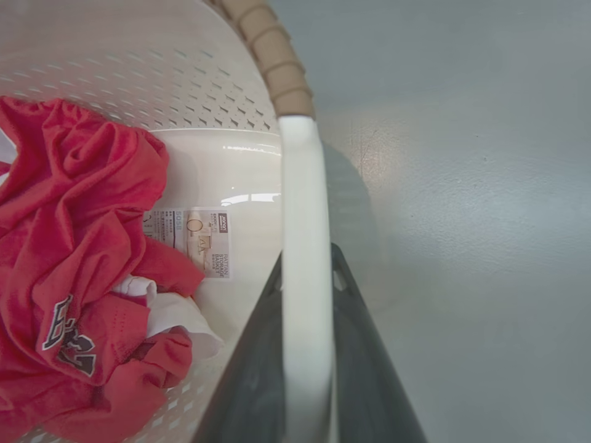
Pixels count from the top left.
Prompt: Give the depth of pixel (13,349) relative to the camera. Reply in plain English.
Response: The range from the camera to pixel (13,349) is 16.8 centimeters.

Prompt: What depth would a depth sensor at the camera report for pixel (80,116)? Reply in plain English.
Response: The depth of pixel (80,116) is 19.1 centimeters.

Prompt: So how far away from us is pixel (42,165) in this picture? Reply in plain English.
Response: Pixel (42,165) sits 19.0 centimeters from the camera.

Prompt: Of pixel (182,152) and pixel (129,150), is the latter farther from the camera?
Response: no

